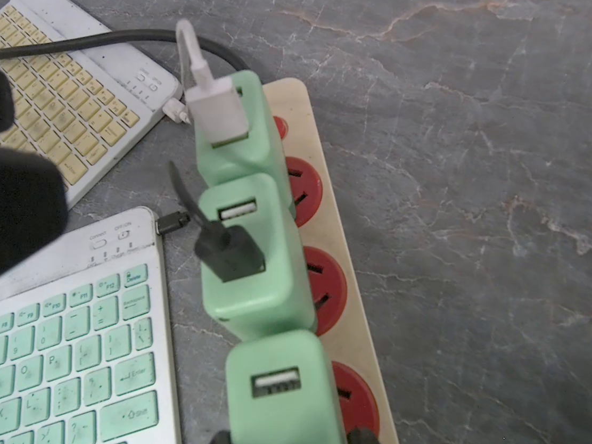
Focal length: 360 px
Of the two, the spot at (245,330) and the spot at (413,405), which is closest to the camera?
the spot at (245,330)
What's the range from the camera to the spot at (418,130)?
19.9 centimeters
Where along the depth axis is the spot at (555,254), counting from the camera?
15.8 centimeters
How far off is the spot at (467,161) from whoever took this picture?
18.6 centimeters
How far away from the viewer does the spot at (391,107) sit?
21.0 centimeters
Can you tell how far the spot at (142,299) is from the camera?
18.5 centimeters
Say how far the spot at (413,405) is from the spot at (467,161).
11.5 centimeters
